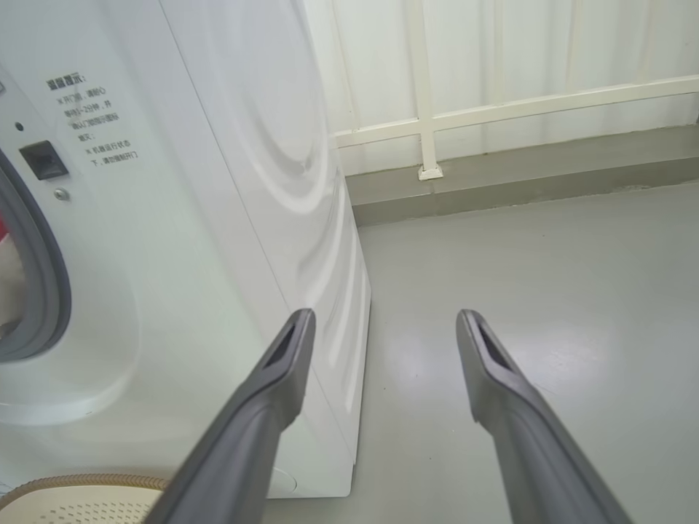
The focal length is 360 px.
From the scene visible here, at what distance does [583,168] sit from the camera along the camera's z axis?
0.906 metres

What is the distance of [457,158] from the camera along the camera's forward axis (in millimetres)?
1129

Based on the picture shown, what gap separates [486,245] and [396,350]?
0.373m

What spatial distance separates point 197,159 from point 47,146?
0.309ft

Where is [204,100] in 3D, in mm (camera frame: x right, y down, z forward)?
(-94, -105, 237)

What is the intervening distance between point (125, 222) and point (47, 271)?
115mm

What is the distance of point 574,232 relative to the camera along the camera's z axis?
31.73 inches

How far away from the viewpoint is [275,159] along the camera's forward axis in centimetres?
34.1

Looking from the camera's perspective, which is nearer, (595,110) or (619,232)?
(619,232)

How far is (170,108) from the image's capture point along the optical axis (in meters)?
0.204

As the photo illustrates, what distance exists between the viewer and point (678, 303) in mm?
577

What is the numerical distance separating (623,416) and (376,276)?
53.3 centimetres

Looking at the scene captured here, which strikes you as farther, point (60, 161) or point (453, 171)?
point (453, 171)

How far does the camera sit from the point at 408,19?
2.745ft

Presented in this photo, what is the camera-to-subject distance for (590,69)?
90.7cm

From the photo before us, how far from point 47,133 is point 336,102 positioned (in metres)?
0.882

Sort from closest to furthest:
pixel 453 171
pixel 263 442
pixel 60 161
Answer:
pixel 263 442 < pixel 60 161 < pixel 453 171

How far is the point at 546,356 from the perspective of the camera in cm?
56.5

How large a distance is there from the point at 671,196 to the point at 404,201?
67.2cm

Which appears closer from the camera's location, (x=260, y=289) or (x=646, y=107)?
(x=260, y=289)

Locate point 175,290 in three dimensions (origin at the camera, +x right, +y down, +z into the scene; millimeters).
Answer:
(-123, 20, 261)

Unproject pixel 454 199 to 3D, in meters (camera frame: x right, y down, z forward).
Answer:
(0.293, -0.175, 0.977)

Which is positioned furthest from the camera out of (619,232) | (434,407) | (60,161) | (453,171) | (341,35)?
(453,171)
